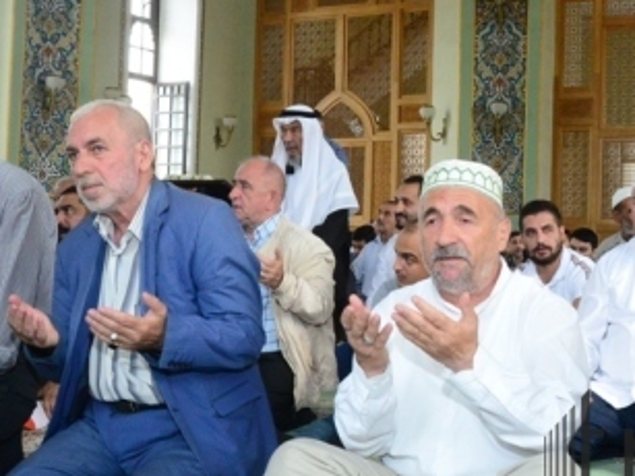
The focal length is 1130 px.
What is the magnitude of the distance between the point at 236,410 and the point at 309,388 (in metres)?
1.24

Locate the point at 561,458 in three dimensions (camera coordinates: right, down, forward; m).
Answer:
(0.51, 0.47, 2.35)

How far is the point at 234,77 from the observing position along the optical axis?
1229 centimetres

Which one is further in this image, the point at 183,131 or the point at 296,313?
the point at 183,131

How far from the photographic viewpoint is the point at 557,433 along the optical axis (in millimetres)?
2348

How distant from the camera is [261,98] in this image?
40.4ft

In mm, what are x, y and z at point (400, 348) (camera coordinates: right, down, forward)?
(186, 248, 2532)

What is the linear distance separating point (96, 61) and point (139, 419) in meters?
8.57

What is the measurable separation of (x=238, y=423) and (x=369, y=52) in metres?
9.16

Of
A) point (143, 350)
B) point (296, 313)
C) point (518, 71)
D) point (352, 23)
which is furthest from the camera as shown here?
point (352, 23)

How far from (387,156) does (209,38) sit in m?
2.35

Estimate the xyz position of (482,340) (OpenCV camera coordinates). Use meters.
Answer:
(0.36, 0.23, 2.46)

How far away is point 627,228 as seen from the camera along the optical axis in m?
5.78

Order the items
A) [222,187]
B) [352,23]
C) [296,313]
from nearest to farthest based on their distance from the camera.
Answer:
[296,313]
[222,187]
[352,23]

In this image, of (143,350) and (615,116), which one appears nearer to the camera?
(143,350)

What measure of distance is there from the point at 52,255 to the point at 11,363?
0.35 meters

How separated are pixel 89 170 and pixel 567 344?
1.24 meters

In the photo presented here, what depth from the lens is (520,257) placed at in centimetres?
640

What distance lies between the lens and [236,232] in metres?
2.96

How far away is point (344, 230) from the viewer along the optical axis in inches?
229

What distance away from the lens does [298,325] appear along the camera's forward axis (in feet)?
13.4

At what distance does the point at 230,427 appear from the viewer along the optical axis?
2.88 meters

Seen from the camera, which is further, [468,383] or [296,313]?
[296,313]
